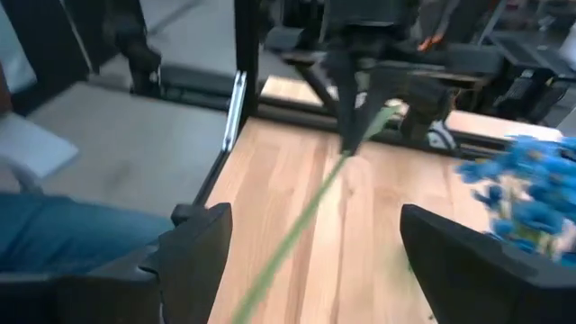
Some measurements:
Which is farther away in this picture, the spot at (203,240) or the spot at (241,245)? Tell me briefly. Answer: My answer is the spot at (241,245).
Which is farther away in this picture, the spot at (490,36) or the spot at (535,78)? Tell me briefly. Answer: My answer is the spot at (490,36).
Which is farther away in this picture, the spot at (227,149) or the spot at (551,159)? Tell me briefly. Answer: My answer is the spot at (227,149).
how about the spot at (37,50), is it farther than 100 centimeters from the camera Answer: Yes.
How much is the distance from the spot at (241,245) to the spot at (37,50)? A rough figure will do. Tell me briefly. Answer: Around 216 centimeters.
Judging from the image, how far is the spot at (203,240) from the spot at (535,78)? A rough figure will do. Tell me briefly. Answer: Just about 236 centimeters.
